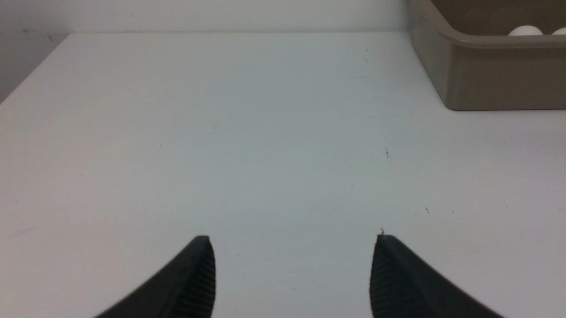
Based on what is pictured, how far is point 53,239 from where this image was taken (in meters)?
0.28

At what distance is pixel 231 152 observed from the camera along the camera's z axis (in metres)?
0.36

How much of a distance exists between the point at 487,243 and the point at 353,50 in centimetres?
30.8

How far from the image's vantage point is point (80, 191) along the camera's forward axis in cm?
32.1

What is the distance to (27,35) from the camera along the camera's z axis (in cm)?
55.3

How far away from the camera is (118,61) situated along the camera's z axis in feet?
1.59

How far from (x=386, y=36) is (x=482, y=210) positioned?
1.026ft

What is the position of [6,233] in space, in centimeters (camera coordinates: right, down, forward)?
(-20.0, 5.0, 28.8)

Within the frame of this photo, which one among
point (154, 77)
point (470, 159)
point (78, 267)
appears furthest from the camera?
point (154, 77)

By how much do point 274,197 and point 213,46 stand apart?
27.9 centimetres

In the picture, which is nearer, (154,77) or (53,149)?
(53,149)

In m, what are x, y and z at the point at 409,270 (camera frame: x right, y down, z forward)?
(0.029, 0.025, 0.092)

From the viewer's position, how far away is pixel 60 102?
417 millimetres

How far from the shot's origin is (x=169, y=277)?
0.09m

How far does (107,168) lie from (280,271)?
179 millimetres

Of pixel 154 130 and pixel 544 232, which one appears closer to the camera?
pixel 544 232

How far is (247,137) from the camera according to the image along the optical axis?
1.231 ft
